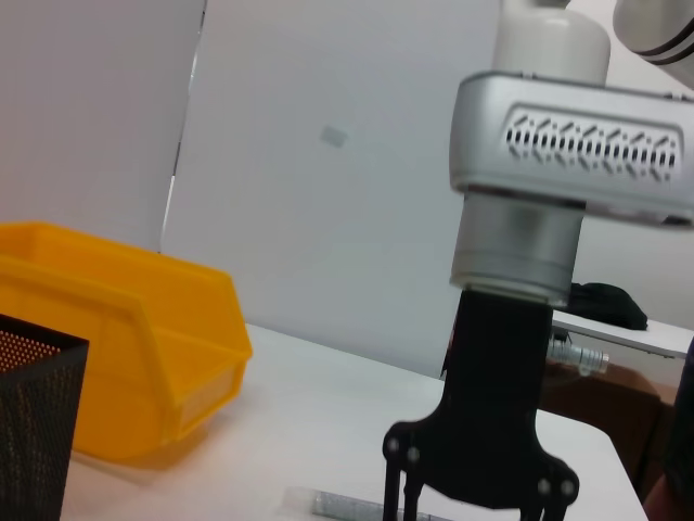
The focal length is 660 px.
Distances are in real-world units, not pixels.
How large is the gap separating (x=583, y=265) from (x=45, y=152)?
2464mm

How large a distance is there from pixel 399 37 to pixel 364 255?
0.27m

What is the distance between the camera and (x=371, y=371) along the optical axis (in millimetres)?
785

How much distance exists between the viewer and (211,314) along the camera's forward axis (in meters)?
0.55

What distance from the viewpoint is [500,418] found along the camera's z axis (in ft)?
0.98

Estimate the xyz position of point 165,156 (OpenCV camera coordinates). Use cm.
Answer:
(-22.4, -13.7, 85.4)

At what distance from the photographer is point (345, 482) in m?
0.50

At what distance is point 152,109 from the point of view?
78.9cm

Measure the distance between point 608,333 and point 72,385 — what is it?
193.2 cm

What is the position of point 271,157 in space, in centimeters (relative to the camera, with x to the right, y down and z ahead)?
(-8.8, -13.7, 85.5)

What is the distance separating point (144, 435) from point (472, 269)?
255 mm

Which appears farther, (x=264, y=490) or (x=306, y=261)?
(x=306, y=261)

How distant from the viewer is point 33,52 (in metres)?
0.57

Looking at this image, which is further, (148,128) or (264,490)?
(148,128)

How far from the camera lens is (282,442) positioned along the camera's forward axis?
21.25 inches

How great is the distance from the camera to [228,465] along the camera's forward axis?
481 mm

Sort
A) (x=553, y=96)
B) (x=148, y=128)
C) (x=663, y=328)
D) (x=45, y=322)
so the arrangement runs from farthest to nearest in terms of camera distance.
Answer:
(x=663, y=328) > (x=148, y=128) > (x=45, y=322) > (x=553, y=96)

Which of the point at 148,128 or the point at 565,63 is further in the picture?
the point at 148,128

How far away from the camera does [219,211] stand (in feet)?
2.86

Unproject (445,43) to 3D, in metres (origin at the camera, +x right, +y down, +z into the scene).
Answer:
(0.128, -0.267, 0.809)

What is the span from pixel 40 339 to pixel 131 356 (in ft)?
0.26

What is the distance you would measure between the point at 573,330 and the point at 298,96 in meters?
1.46

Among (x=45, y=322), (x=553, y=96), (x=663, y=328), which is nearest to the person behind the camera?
(x=553, y=96)
